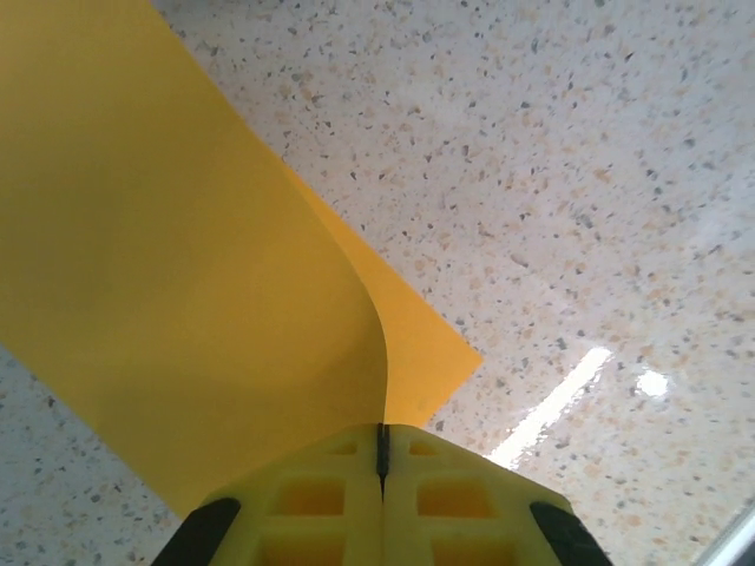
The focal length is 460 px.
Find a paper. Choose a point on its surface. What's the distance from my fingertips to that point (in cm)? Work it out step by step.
Where the fingertips would meet: pixel (383, 451), depth: about 9.3 cm
Paper: pixel (184, 297), depth: about 14.1 cm
Forward = object depth - fingertip depth = 14.1 - 9.3 = 4.8 cm
Right of the fingertips: about -6.1 cm
Down from the fingertips: about -3.0 cm
Distance = sqrt(forward^2 + right^2 + down^2) = sqrt(4.8^2 + (-6.1)^2 + (-3.0)^2) = 8.3 cm
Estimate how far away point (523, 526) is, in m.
0.057
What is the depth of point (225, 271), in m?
0.142
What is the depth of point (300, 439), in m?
0.141
